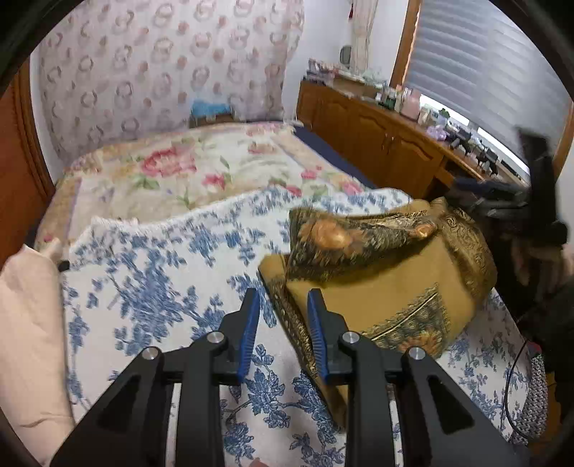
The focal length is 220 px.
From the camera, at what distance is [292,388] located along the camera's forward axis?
0.142 m

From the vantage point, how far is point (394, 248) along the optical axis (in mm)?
191

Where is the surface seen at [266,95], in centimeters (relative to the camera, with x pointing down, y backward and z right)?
(-129.5, -169.6, -16.9)

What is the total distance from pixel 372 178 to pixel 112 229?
5.114 ft

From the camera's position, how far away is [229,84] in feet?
4.871

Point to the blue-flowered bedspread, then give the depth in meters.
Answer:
(150,287), 0.179 meters

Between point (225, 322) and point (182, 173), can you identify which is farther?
point (182, 173)

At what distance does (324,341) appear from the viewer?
78mm

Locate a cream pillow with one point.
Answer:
(28, 323)

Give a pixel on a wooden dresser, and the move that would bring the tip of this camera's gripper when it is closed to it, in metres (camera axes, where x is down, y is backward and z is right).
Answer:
[387,140], offset (-0.684, -1.115, 0.682)

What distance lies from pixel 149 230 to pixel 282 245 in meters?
0.485

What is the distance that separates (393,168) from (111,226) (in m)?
1.516

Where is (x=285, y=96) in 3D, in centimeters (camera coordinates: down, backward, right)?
(-137.2, -180.8, 0.0)

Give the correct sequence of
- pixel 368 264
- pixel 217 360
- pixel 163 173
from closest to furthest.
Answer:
pixel 217 360
pixel 368 264
pixel 163 173

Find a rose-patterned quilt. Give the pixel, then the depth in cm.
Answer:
(201, 168), 82.4 cm

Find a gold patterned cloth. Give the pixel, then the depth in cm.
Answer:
(377, 280), 18.0 cm

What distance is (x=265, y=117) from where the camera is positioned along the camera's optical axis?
1.855 m

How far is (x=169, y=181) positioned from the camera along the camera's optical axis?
0.736 meters

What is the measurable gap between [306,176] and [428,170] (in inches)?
31.48

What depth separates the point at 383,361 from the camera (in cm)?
6.5

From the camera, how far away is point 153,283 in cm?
18.2

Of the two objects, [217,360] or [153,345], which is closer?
[217,360]
